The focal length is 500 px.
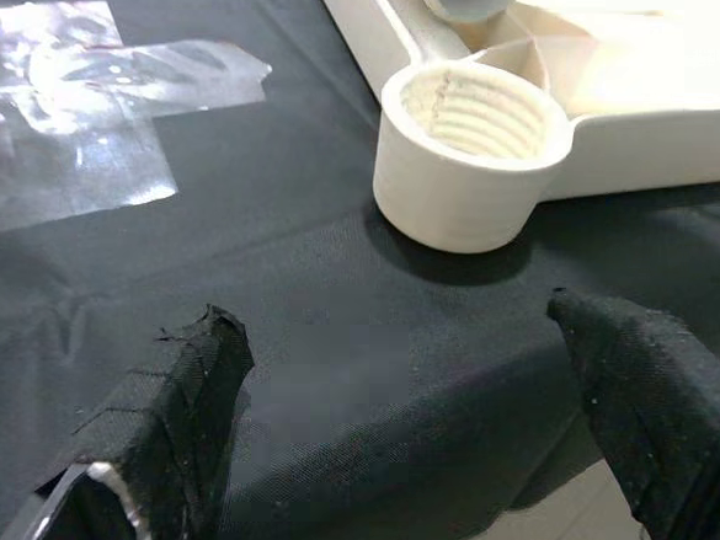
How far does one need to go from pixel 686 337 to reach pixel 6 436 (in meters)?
0.138

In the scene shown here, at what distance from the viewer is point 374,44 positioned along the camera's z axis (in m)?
0.215

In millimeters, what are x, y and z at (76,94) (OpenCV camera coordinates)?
(-115, -72, 203)

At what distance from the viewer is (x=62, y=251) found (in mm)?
154

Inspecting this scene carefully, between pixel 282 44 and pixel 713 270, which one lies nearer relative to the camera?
pixel 713 270

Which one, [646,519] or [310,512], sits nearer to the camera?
[646,519]

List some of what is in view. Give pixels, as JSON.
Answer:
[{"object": "empty threaded socket", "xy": [467, 155]}]

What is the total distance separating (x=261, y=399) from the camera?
12.9cm

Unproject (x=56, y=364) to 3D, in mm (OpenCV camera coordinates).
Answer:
(-77, 24, 128)

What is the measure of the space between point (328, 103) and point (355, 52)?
0.039 metres

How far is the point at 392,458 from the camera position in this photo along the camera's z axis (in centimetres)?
13.2

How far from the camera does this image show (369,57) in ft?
0.730

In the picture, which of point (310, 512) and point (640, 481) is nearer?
point (640, 481)

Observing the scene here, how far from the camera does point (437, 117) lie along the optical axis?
0.580ft

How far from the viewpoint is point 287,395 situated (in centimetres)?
13.2

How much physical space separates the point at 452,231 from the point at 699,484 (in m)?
0.108

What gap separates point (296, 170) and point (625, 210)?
13.4 cm

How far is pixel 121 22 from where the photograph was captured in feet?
0.798
